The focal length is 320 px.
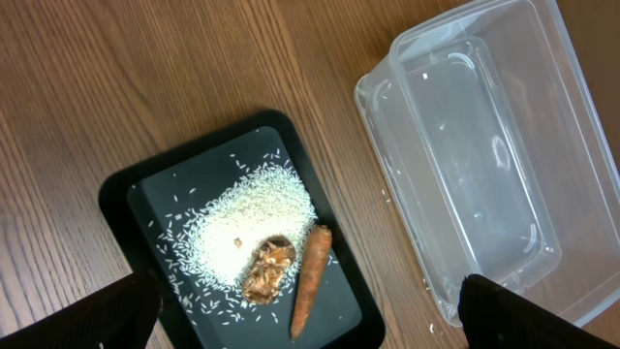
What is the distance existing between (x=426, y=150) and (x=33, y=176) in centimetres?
35.7

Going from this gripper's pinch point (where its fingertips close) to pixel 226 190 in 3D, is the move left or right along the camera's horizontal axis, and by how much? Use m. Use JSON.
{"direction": "left", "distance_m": 0.088}

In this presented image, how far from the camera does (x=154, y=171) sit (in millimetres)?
311

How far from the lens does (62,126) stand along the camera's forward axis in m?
0.30

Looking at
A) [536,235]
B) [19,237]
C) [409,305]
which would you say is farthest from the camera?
[536,235]

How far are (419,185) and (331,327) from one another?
18.5 cm

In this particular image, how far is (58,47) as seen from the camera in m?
0.30

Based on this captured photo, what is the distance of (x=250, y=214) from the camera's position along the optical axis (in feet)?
1.09

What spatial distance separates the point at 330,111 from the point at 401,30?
137 mm

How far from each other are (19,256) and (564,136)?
560 mm

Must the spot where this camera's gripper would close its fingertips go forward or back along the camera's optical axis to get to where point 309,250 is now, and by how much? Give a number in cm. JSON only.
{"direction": "forward", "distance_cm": 23.2}

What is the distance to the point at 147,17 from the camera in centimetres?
31.5

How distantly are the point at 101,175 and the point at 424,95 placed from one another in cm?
36.2

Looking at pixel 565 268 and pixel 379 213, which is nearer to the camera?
pixel 379 213

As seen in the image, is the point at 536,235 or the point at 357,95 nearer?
the point at 357,95

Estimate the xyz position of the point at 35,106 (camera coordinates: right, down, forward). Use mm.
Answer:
(-258, -65, 291)

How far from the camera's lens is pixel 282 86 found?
0.34 m

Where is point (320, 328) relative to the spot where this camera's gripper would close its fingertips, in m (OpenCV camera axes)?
(0.011, 0.136, 0.254)

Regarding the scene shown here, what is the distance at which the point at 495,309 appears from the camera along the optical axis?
0.08m

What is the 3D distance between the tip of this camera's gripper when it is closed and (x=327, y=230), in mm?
237

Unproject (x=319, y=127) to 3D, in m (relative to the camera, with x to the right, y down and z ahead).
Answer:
(0.009, -0.054, 0.353)

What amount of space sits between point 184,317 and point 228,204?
122 millimetres

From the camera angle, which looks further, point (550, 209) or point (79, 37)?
point (550, 209)

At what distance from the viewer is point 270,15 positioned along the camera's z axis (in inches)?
13.53

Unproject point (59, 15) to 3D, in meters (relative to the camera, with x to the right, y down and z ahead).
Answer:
(-0.240, -0.153, 0.297)

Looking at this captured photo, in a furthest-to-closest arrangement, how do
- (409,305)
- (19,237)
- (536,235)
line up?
(536,235) → (409,305) → (19,237)

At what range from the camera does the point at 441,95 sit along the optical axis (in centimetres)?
38.4
